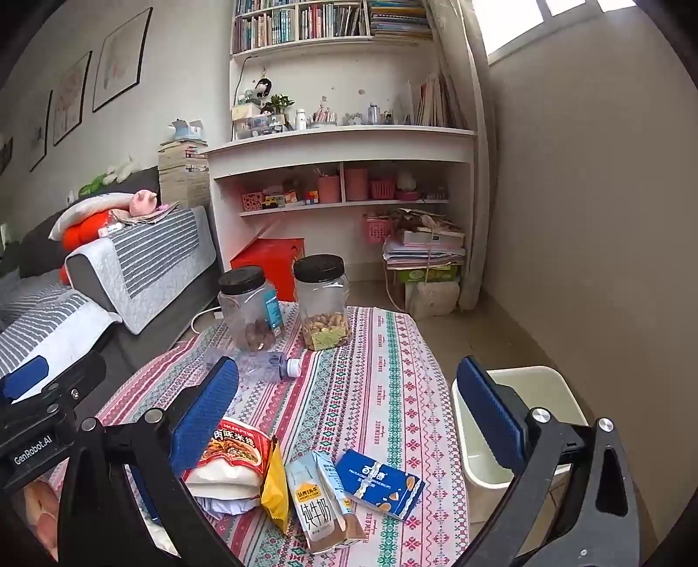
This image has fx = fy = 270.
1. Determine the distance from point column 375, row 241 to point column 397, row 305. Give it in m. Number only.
0.31
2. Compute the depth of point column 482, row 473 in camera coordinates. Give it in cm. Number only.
42
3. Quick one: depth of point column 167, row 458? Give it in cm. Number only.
5
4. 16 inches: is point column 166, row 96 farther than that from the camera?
yes
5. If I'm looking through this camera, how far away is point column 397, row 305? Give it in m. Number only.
1.18
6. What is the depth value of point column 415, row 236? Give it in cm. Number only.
101
